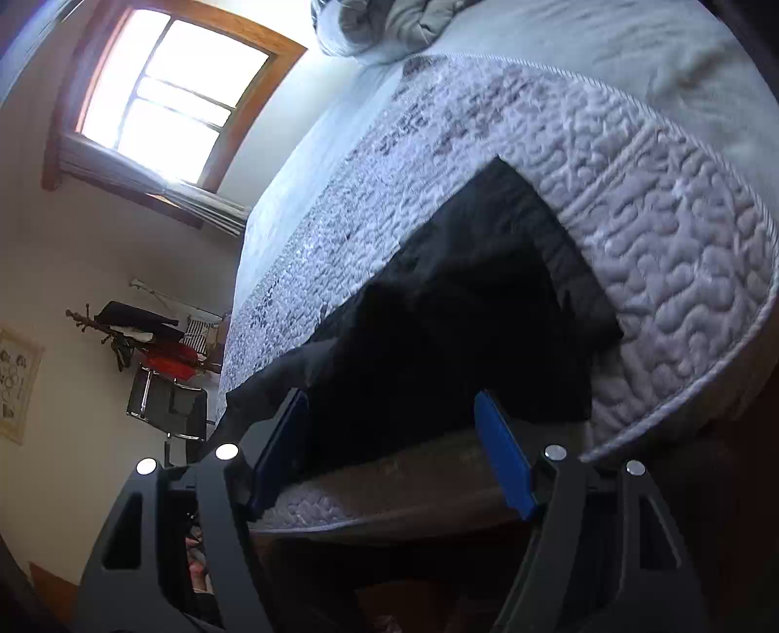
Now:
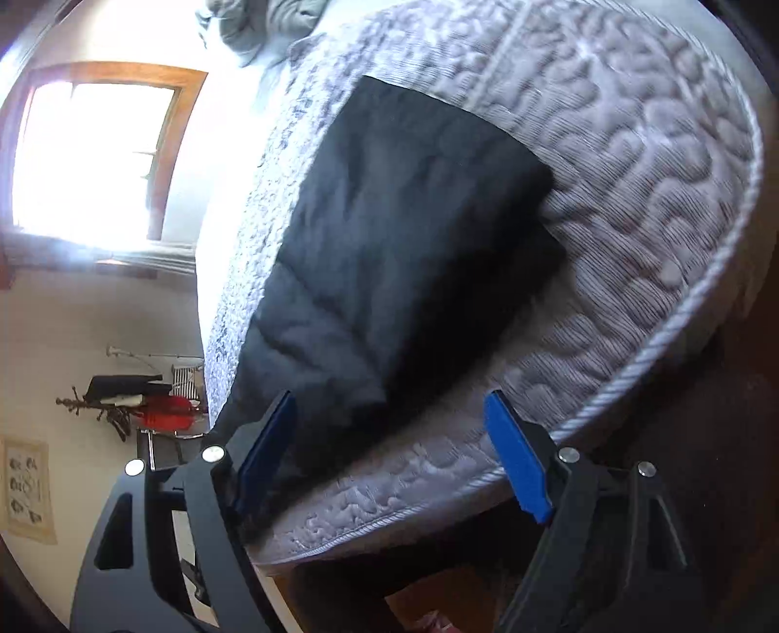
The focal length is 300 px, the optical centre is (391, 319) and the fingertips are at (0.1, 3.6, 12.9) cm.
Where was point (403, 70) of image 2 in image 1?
[533, 141]
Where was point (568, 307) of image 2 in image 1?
[616, 371]
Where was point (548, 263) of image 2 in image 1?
[612, 338]
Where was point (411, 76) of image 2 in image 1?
[540, 151]
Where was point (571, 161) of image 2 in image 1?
[644, 274]
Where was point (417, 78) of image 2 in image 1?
[545, 155]
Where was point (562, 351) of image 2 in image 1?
[604, 400]
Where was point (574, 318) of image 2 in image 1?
[617, 380]
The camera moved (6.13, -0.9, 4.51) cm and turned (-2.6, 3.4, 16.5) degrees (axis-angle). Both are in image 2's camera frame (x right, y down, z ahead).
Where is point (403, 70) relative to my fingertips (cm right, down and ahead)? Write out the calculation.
In image 1: (533, 141)
Lens distortion: too large to triangulate
Depth by eye ≈ 19.2 cm
Right of the camera ≈ 1.0 cm
Down from the camera ≈ -21.6 cm
Offset = (right, down, depth) − fingertips = (1.0, -21.6, 19.2) − (0.1, 3.6, 12.9) = (0.9, -25.2, 6.3) cm
Would closing now pinch that exact spot? no
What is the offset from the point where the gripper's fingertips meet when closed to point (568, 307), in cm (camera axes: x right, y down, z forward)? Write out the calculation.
In image 1: (616, 371)
Lens distortion: too large to triangulate
Depth by eye ≈ 11.7 cm
Right of the camera ≈ 7.9 cm
Down from the camera ≈ -0.5 cm
Offset = (right, down, depth) − fingertips = (7.9, -0.5, 11.7) − (0.1, 3.6, 12.9) = (7.8, -4.1, -1.2) cm
Would closing now pinch that exact spot? no
